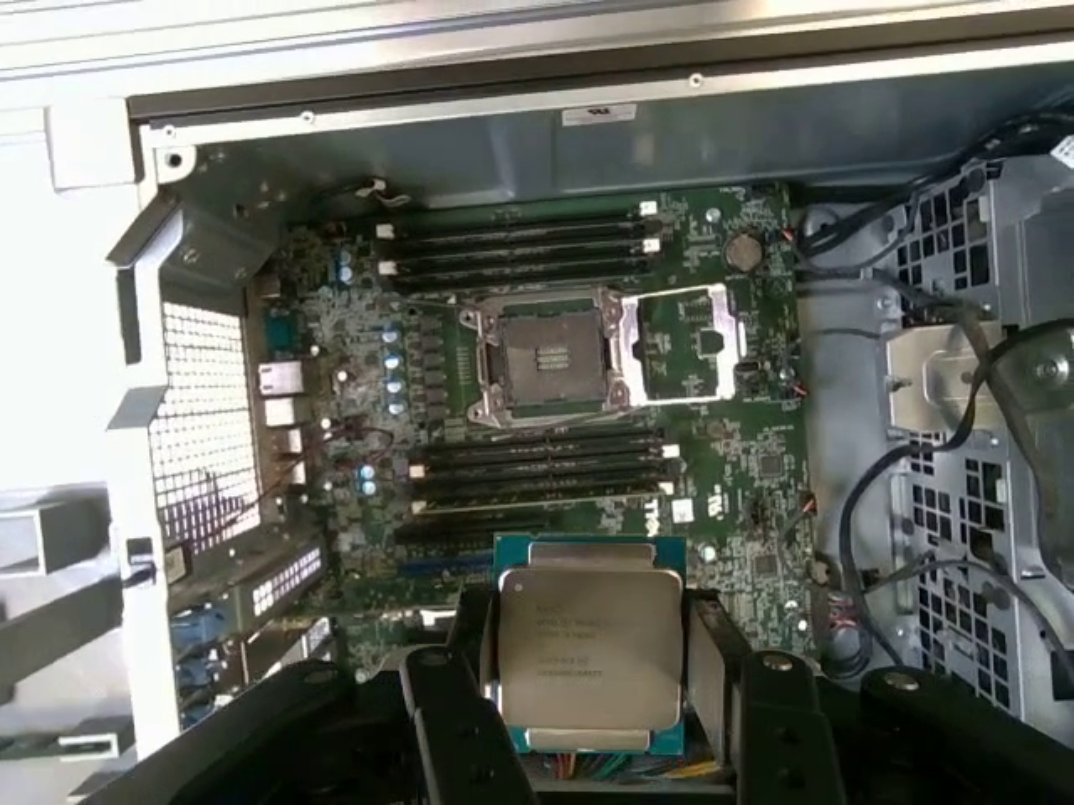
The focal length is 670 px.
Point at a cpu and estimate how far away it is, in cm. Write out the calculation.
Pixel: (586, 648)
Edge pixels: (583, 750), (586, 541)
Size in the image = sqrt((586 - 583)**2 + (750 - 541)**2) = 209 px
Actual size ~ 4.9 cm
Depth = focal length * actual size / size in the image = 670 * 4.9 / 209 = 15.7 cm
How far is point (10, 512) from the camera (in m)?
0.38
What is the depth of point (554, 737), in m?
0.16
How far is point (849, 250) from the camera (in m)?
0.40
